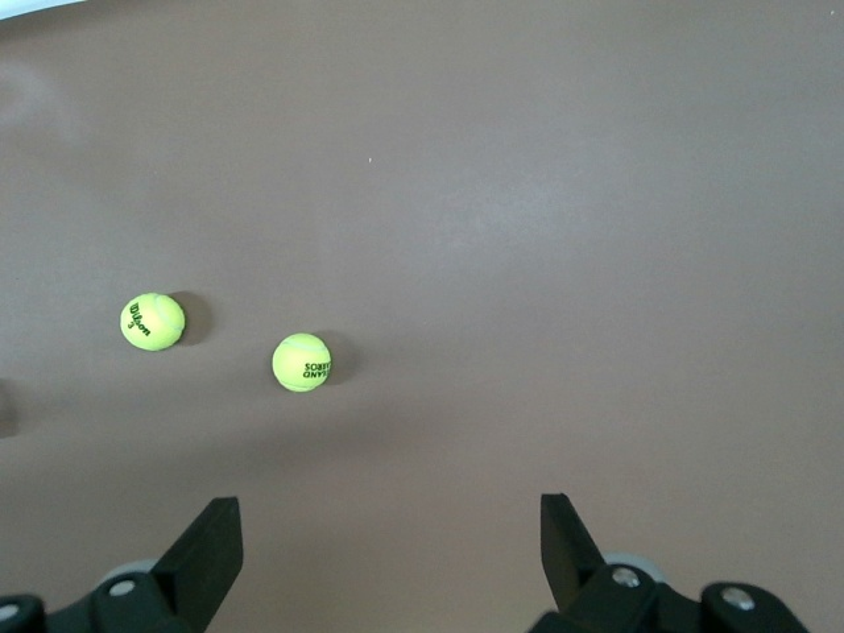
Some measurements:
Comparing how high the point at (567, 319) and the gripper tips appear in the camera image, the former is higher.
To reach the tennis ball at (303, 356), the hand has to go left.
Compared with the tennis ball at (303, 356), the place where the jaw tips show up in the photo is lower.
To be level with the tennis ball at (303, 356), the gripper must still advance 42.4 centimeters.
